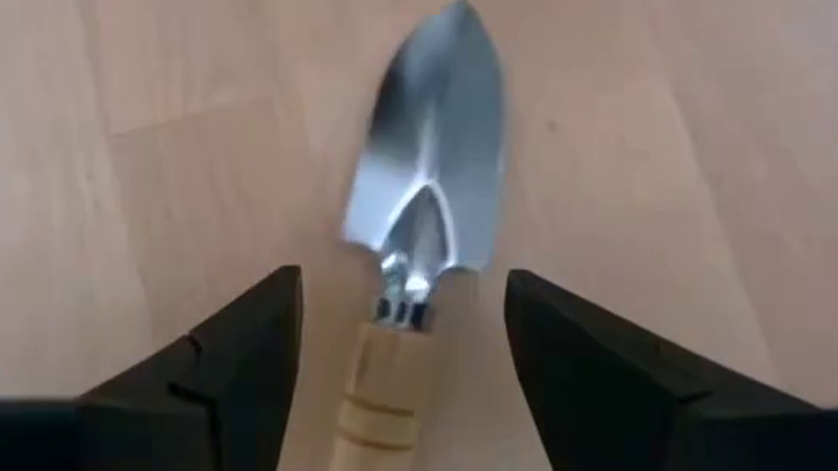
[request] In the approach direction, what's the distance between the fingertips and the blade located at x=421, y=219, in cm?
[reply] 1.8 cm.
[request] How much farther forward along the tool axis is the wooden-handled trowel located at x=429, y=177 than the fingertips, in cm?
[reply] 2.2 cm.
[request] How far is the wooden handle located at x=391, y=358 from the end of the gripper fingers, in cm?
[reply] 1.9 cm.
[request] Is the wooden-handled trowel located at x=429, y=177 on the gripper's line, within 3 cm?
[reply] Yes.
